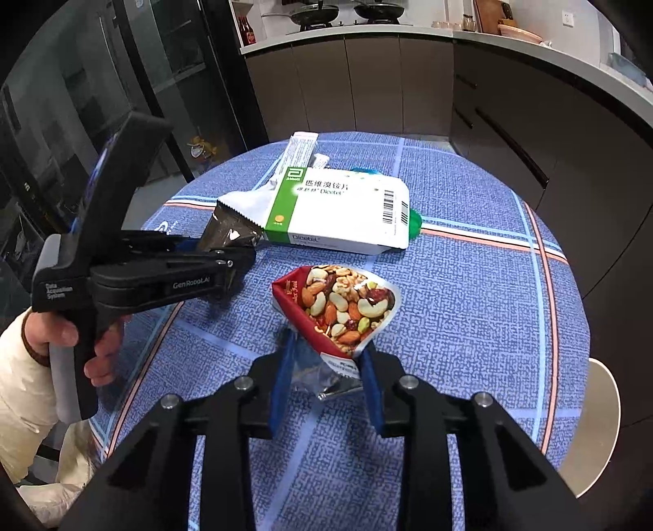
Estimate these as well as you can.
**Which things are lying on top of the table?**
A red nut packet, a white and green box, a dark brown packet and a green object partly hidden by the box

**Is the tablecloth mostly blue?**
Yes, the tablecloth is mostly blue.

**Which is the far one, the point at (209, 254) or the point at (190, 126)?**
the point at (190, 126)

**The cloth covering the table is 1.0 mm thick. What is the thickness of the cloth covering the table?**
1.0 mm

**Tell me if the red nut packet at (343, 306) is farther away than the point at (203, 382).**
no

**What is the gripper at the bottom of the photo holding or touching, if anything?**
Its blue-tipped jaws are on either side of the lower end of a red packet of nuts, though it isn't clear that they are gripping it.

